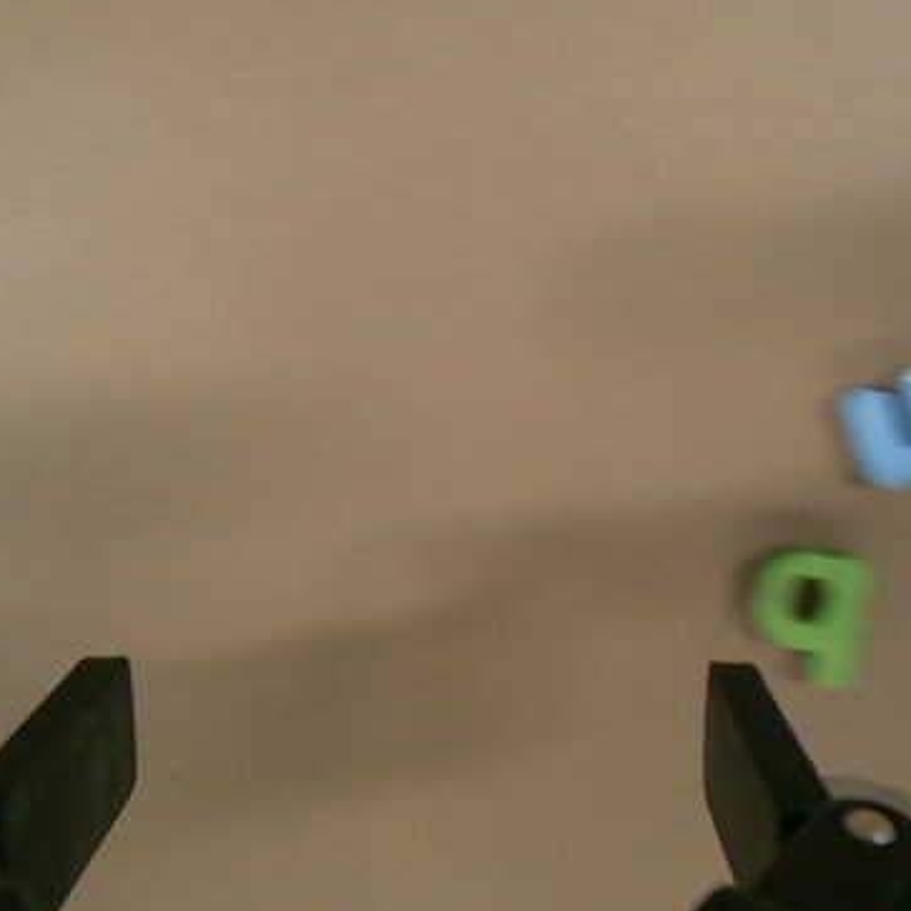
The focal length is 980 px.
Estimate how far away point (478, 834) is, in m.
0.243
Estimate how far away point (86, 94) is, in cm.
22.2
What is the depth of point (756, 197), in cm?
22.3
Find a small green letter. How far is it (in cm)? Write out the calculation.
Position in the image: (809, 596)
Opposite edges: (750, 606), (864, 625)
Span in the image = √((864 − 750)² + (625 − 606)²) = 116 px
Physical span ≈ 2.8 cm
Distance from the camera = focal length × physical span ÷ span in the image = 980 × 2.8 ÷ 116 = 23.7 cm
